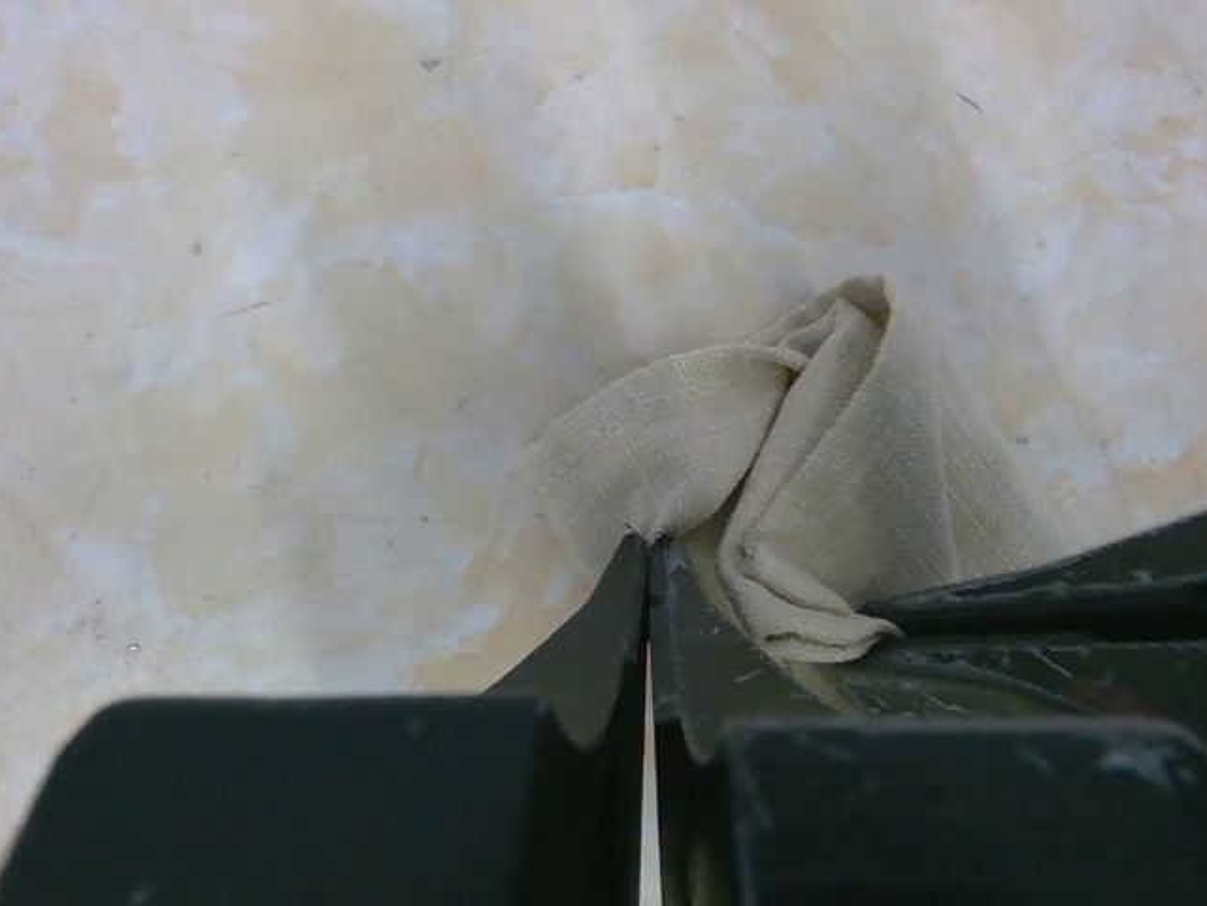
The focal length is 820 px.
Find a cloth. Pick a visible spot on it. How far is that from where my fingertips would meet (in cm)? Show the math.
Where the fingertips would meet: at (652, 559), depth ≈ 14.9 cm
Cloth: at (781, 448), depth ≈ 15.3 cm
Ahead = object depth − fingertip depth = 15.3 − 14.9 = 0.4 cm
Right of the fingertips ≈ 2.4 cm
Down from the fingertips ≈ -2.0 cm
Distance = √(ahead² + right² + down²) = √(0.4² + 2.4² + (-2.0)²) = 3.1 cm
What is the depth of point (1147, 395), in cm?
20.0
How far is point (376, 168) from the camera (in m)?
0.175
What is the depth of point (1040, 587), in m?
0.112
